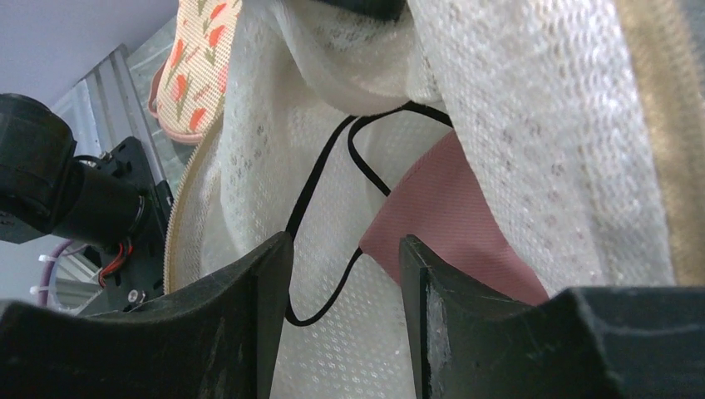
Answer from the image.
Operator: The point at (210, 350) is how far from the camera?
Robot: 6.8 cm.
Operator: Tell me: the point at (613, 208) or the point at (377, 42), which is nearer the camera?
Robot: The point at (613, 208).
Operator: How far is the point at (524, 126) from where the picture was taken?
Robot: 6.4 cm.
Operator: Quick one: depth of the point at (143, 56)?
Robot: 46.7 cm.
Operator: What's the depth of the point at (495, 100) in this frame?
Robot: 6.5 cm.
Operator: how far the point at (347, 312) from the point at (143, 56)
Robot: 44.4 cm.
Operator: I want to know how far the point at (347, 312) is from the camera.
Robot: 23.3 cm.
